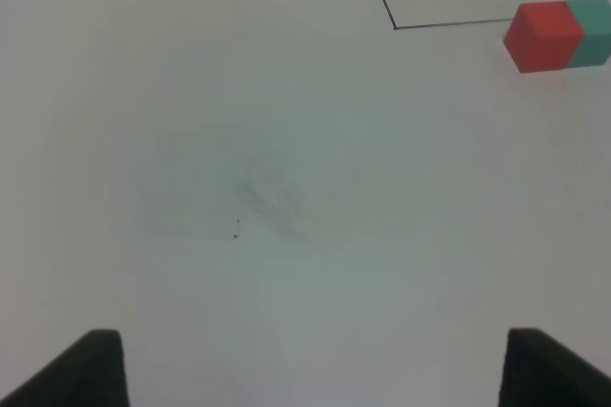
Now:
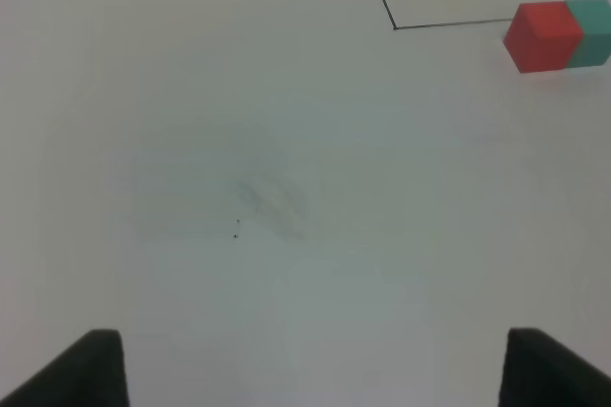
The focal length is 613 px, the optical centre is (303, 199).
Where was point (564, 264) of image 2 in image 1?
[566, 265]
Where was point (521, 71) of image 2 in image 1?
[521, 71]
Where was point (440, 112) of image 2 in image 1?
[440, 113]
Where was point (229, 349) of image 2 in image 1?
[230, 351]
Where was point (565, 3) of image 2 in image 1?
[566, 3]
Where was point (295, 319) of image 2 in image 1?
[296, 320]
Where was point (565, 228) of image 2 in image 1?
[567, 228]
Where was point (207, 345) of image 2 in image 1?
[207, 346]
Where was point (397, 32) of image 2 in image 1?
[398, 32]
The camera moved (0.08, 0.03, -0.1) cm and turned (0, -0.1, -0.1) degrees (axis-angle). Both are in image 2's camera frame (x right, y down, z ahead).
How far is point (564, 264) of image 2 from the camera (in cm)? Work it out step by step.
In image 1: (566, 265)
Lens distortion: small
With the camera's turn undone = (566, 265) rotated by (0, 0.1, 0.1) degrees = (567, 266)
Shift in x = 567 - 564 = 3 px, too small to triangulate
Depth by eye ~ 40.5 cm
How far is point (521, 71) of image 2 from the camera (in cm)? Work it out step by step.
In image 1: (521, 71)
Lens distortion: small
With the camera's turn undone = (521, 71) rotated by (0, 0.1, 0.1) degrees = (522, 71)
Shift in x = 522 - 521 = 1 px, too small to triangulate
Depth by eye ~ 50.6 cm
